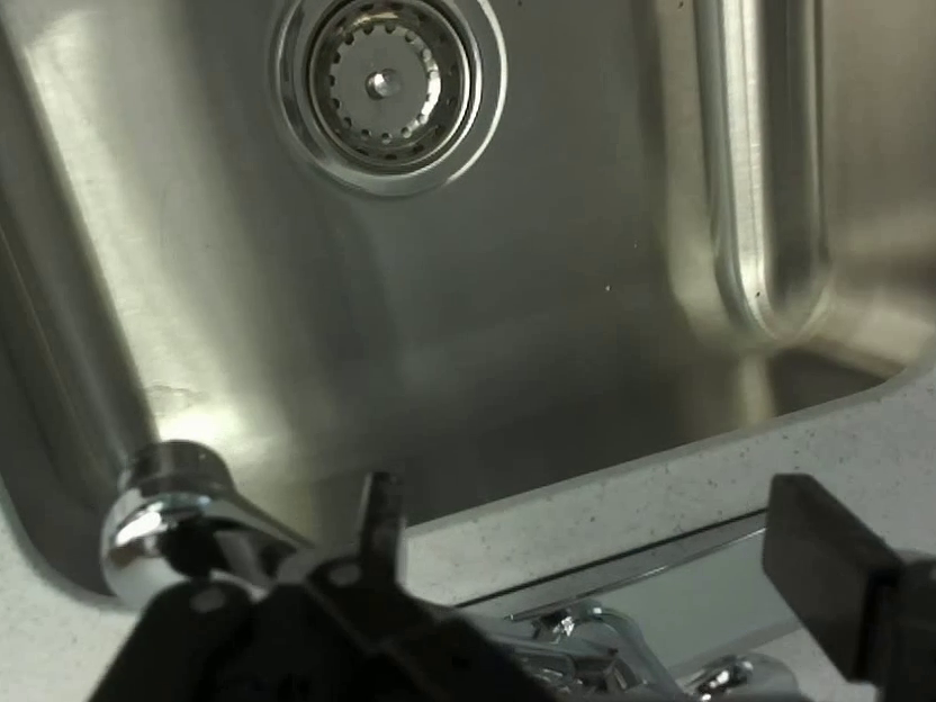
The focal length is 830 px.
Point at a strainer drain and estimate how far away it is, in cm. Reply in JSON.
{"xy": [390, 69], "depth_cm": 42.3}
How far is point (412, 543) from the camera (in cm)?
32.1
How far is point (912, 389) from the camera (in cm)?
34.8
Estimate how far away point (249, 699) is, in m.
0.113
